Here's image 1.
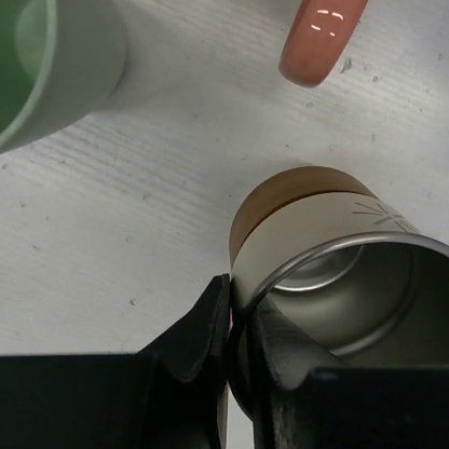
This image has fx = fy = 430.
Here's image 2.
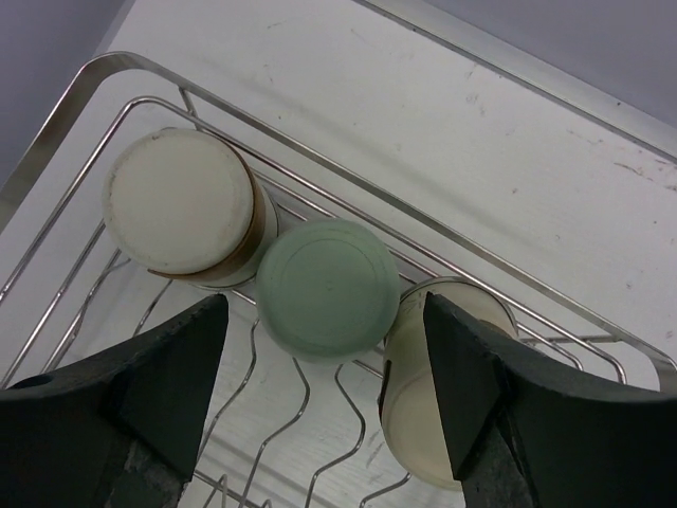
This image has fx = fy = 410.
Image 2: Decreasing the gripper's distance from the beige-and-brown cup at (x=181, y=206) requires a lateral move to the left.
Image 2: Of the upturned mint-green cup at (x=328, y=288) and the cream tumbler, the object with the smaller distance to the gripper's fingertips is the upturned mint-green cup.
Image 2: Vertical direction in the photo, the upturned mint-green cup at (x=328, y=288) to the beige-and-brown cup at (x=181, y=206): up.
